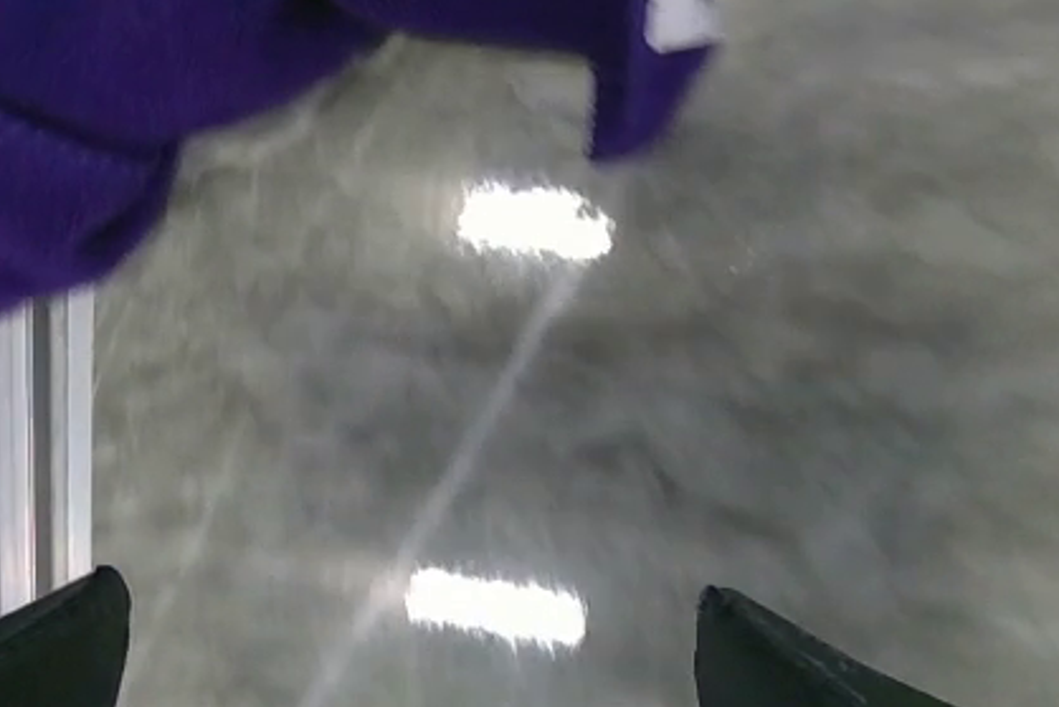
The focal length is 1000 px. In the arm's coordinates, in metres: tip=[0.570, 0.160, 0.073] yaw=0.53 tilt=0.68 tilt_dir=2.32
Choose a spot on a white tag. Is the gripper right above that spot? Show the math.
White tag: pixel (685, 21)
Where the gripper would land: (466, 518)
Offset right in the image: about 0.037 m
Offset up in the image: about 0.089 m
Image right, in the arm's axes = (cos(yaw), sin(yaw)) = (cos(0.53), sin(0.53)) = (0.863, 0.506)
Image up, in the arm's axes = (-sin(yaw), cos(yaw)) = (-0.506, 0.863)
Move = offset right * image right + offset up * image up = 0.037 * (0.863, 0.506) + 0.089 * (-0.506, 0.863) = (-0.013, 0.096) m
Target = tip + move = (0.570, 0.160) + (-0.013, 0.096) = (0.557, 0.256) m
Distance to move = sqrt((-0.013)^2 + 0.096^2) = 0.097 m
Lined up (within 0.02 m)? 0.097 >= 0.02, so no
